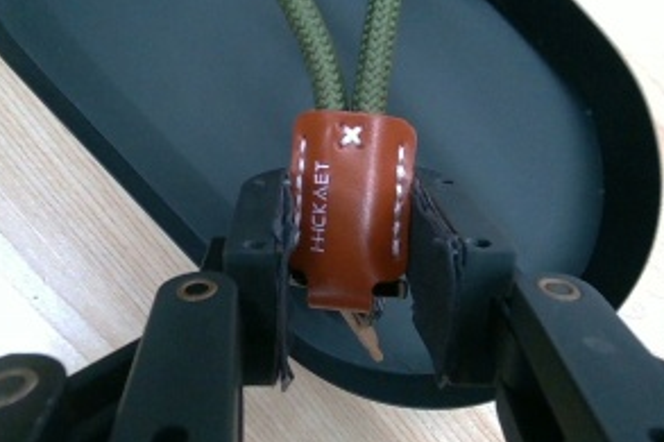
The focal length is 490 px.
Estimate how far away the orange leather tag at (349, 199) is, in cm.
9.2
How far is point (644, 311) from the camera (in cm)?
18.8
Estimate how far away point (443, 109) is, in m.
0.194
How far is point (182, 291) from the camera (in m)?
0.070
